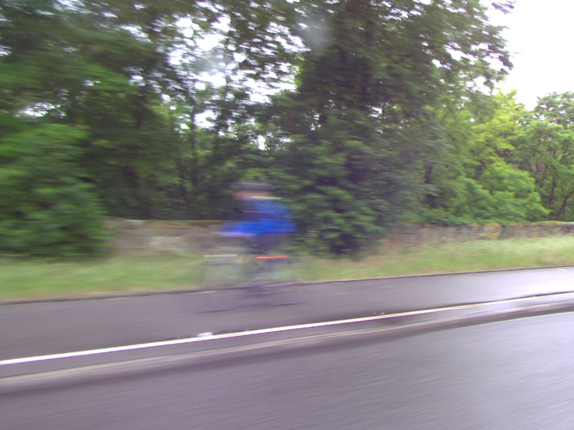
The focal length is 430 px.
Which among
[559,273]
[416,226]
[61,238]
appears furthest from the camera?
[416,226]

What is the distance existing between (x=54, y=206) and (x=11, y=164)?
117 centimetres

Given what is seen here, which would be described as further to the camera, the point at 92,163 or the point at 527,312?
the point at 92,163

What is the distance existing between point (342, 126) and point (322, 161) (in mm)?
1736

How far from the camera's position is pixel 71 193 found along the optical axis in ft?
33.7

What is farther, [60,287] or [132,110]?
[132,110]

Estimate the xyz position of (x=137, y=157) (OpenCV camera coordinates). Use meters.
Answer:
(-4.32, -1.62, 13.25)

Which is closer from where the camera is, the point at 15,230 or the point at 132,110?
the point at 15,230

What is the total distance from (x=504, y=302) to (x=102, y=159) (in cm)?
1120

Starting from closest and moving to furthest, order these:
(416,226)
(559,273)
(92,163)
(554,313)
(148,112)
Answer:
(554,313) < (559,273) < (92,163) < (148,112) < (416,226)

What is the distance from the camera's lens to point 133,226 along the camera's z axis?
11958mm

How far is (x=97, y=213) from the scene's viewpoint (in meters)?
10.7

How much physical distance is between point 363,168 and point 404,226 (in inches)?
194

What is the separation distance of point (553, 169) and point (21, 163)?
105 ft

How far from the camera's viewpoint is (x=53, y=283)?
7334 mm

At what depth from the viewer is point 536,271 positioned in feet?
32.8

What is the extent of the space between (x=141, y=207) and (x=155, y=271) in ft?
26.6

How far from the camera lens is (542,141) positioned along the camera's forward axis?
28.8 m

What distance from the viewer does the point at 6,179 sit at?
977cm

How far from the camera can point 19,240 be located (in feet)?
30.1

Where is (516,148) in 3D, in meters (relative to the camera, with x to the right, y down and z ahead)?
(17.48, -4.89, 30.61)

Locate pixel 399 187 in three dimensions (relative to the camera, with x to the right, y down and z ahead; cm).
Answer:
(332, -78, 1222)

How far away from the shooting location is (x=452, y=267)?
10.0 m
